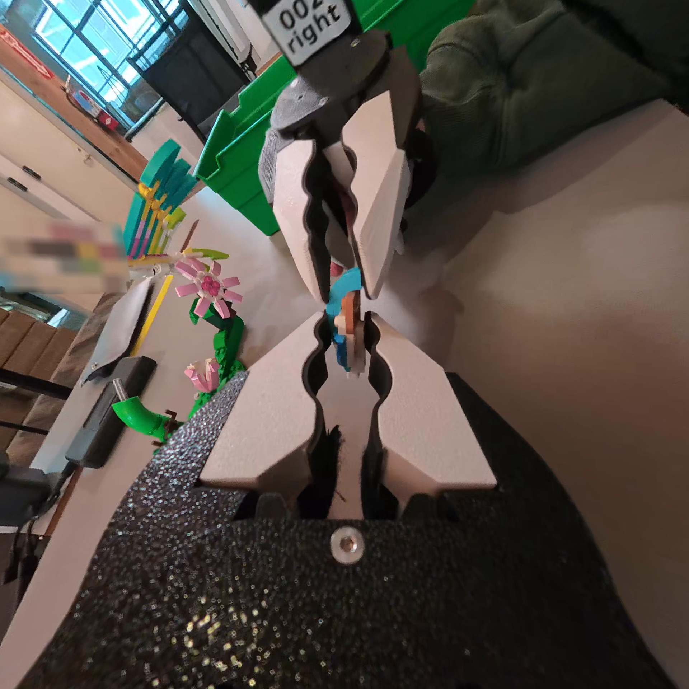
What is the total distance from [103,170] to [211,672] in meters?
5.67

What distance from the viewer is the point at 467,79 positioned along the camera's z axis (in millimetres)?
186

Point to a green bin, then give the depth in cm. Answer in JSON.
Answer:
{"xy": [238, 164], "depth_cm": 29.8}

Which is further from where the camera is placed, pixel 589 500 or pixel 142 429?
pixel 142 429

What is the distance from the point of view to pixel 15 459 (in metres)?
2.42

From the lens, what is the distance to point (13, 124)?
322.5 cm

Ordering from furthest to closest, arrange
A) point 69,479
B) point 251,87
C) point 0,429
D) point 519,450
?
point 0,429
point 251,87
point 69,479
point 519,450

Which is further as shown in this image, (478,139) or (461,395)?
(478,139)

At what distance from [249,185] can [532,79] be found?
26.1 centimetres

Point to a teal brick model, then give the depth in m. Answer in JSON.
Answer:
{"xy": [160, 201], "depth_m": 0.199}

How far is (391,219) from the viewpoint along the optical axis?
118 mm

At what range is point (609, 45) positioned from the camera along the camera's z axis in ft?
0.54

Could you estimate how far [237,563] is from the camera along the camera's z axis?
1.86 inches

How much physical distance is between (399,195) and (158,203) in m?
0.17

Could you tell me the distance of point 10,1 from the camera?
3.54m

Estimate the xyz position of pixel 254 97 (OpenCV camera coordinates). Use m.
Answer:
(-0.128, -0.352, 0.412)

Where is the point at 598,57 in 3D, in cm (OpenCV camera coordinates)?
(14.7, -16.6, 16.7)

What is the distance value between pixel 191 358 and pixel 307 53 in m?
0.29

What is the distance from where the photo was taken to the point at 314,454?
0.07 m
